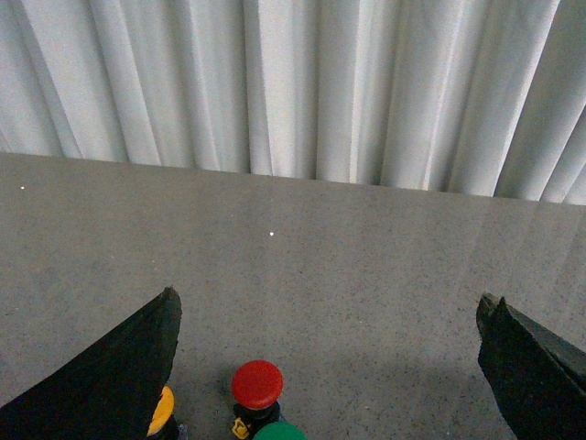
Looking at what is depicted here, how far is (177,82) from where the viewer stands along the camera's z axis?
68.4 centimetres

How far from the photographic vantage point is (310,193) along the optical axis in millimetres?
698

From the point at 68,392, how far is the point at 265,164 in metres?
0.685

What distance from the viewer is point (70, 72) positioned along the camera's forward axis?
27.46 inches

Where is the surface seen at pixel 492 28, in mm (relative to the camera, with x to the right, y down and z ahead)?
(298, -293, 540)

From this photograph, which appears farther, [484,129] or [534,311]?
[484,129]

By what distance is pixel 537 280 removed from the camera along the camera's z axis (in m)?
0.478

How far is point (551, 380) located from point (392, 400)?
0.949 feet

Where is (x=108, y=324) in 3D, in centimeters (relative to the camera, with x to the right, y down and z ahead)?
(-20.8, 11.1, 41.0)

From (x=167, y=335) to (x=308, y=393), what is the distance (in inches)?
11.11

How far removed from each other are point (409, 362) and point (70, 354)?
347mm

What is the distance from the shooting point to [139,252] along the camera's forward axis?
529 mm

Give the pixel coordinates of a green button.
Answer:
(279,431)

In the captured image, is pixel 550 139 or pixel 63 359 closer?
pixel 63 359

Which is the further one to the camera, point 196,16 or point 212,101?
point 212,101

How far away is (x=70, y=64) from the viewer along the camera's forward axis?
0.689 metres

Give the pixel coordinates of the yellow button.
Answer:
[162,411]

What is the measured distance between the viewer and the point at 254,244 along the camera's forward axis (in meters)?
0.549

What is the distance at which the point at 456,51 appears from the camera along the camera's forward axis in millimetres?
566

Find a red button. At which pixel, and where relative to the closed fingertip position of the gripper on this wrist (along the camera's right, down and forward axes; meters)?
(257, 385), offset (-0.034, 0.096, 0.165)
